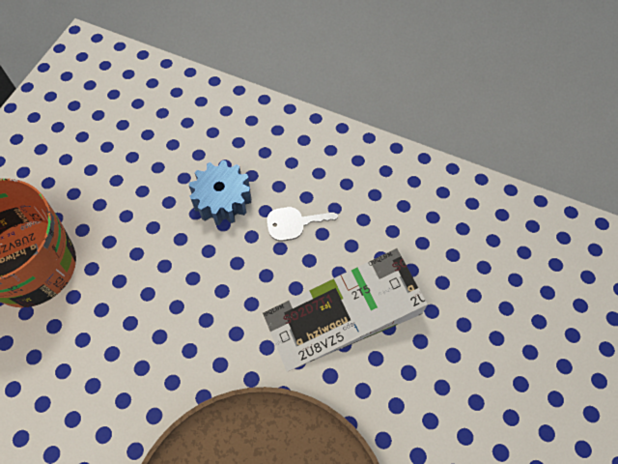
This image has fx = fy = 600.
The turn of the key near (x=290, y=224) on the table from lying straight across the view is 10°.
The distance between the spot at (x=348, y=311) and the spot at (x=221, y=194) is 127 millimetres.
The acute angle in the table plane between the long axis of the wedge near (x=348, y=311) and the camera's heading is 67°.
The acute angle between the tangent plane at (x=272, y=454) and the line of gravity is 90°.
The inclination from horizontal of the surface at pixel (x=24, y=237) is 0°.
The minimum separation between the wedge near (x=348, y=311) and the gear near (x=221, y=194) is 75 millimetres.
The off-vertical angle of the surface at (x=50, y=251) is 3°.
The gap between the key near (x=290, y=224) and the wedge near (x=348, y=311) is 44 millimetres.
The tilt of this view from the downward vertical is 26°.
